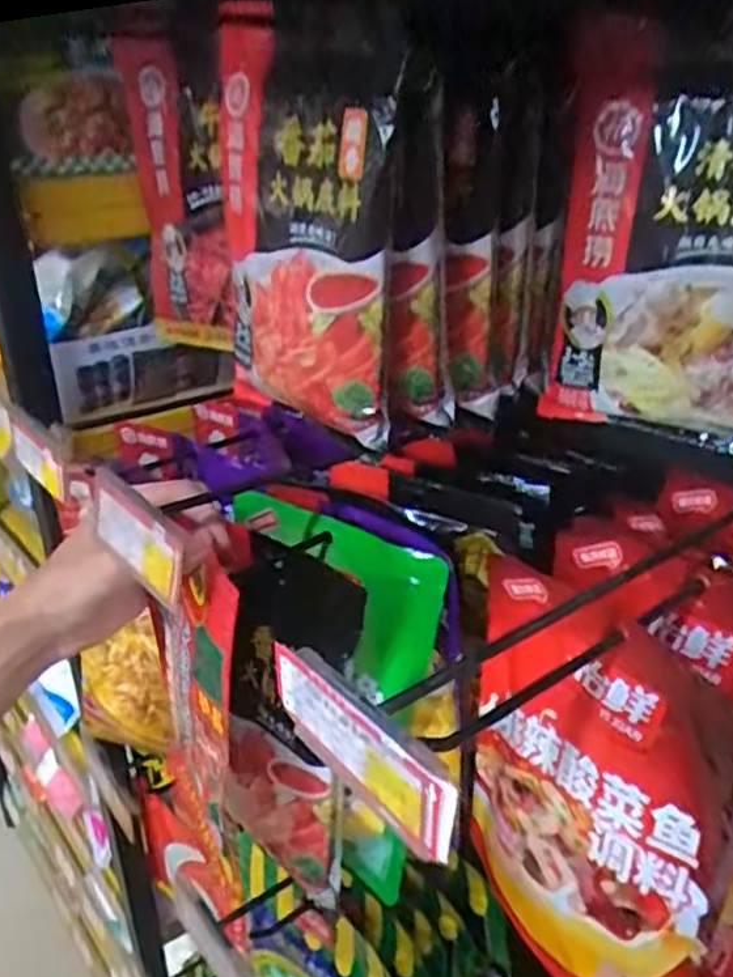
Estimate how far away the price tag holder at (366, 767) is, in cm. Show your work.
Opposite edges: (274, 654), (454, 832)
Physical span ≈ 9.5 cm
Span in pixels = √((454 − 274)² + (832 − 654)²) = 253 px
Focal length ≈ 790 px
Distance = focal length × physical span / span in pixels = 790 × 9.5 / 253 = 29.7 cm
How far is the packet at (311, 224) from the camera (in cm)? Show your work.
Opposite edges: (337, 1), (337, 431)
Physical span ≈ 25.7 cm
Span in pixels = 431 − 1 = 430 px
Distance = focal length × physical span / span in pixels = 790 × 25.7 / 430 = 47.2 cm
